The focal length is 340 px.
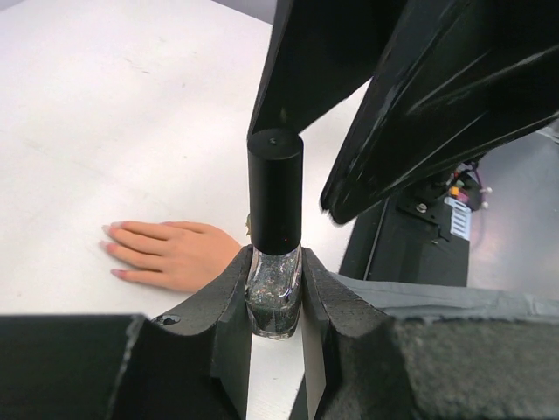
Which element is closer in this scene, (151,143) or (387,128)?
(387,128)

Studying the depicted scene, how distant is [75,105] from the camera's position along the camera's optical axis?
1.660ft

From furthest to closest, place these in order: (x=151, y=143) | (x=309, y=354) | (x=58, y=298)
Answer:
1. (x=151, y=143)
2. (x=58, y=298)
3. (x=309, y=354)

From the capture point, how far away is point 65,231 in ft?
1.304

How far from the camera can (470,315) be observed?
1.217 feet

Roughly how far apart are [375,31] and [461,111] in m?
0.062

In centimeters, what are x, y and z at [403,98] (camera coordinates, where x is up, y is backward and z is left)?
(3.0, -8.7, -3.1)

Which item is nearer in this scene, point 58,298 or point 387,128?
point 387,128

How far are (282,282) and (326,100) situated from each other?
0.083m

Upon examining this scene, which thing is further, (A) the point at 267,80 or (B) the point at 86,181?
(B) the point at 86,181

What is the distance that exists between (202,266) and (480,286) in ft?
1.217

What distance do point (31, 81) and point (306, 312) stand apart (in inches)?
23.85

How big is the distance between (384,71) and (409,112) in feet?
0.042

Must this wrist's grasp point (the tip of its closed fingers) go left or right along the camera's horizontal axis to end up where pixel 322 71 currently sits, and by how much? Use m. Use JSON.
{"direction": "right", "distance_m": 0.019}

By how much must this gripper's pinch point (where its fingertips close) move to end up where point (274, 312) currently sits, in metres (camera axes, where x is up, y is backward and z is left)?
(-0.014, 0.041, 0.000)

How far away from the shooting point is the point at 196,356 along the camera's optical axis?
4.8 cm

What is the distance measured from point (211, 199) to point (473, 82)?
395 mm

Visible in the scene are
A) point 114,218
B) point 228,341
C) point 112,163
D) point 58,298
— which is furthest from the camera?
point 112,163

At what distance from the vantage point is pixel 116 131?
0.492 metres

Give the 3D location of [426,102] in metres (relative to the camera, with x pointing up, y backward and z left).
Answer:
(0.031, -0.093, -0.040)

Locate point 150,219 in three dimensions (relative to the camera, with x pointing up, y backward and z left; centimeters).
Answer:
(-0.5, -42.7, 16.3)

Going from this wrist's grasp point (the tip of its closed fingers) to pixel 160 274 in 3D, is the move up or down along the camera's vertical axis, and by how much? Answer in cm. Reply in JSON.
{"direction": "down", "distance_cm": 4.7}

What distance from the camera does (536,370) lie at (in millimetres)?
31

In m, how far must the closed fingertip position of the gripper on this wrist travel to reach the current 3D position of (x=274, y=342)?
0.255

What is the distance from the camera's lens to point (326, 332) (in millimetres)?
69

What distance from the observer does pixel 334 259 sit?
0.445m

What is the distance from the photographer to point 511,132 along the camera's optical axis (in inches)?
4.05
